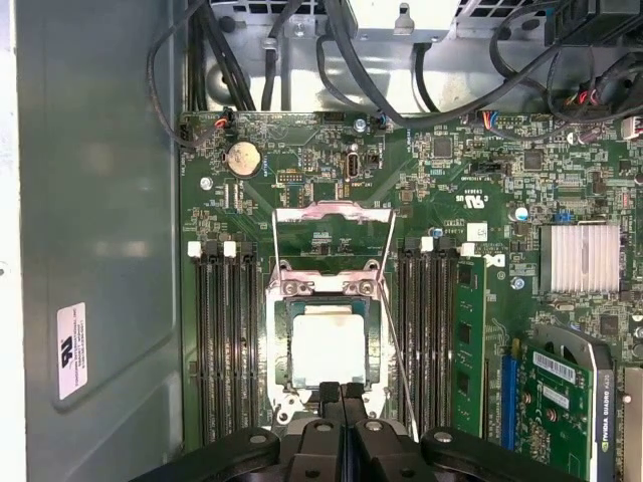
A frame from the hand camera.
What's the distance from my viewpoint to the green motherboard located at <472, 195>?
25.1 centimetres.
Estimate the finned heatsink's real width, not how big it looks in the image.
5.0 centimetres
